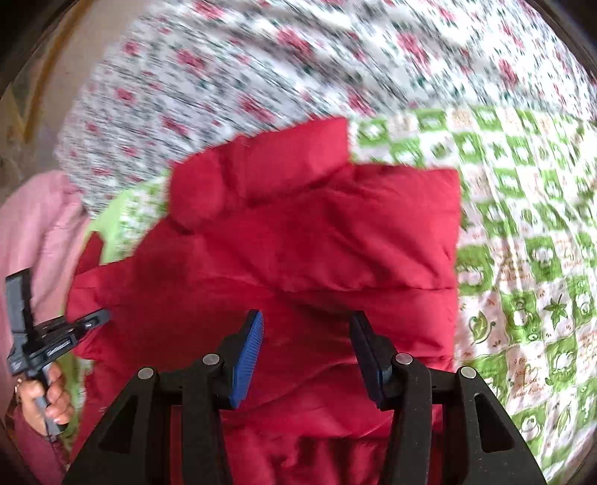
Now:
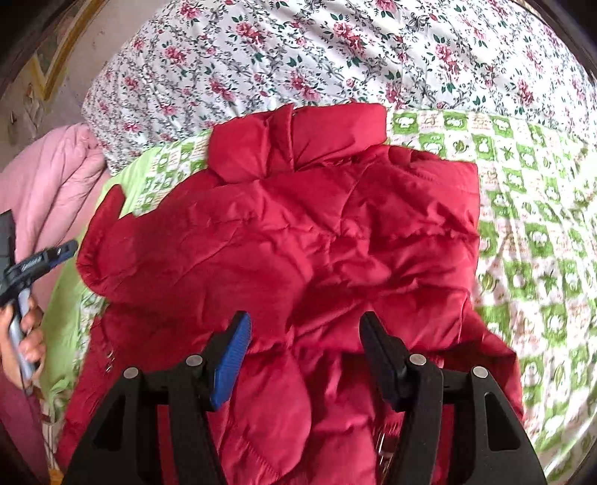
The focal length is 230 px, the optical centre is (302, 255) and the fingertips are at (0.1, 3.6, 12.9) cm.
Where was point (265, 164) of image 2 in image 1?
[220, 205]
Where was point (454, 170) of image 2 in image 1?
[422, 183]
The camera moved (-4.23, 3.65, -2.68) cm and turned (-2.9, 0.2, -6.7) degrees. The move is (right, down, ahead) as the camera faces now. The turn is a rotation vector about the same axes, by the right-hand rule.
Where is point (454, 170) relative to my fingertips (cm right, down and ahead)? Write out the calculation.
Match in image 1: (422, 183)
Lens distortion: too large to triangulate
Depth ≈ 16.1 cm
Right of the camera ≈ 13.4 cm
Down from the camera ≈ -7.5 cm
Offset = (right, down, depth) − fingertips = (13.4, -7.5, 16.1) − (0.1, 3.6, 12.9) = (13.3, -11.1, 3.2) cm
Between the fingers? no
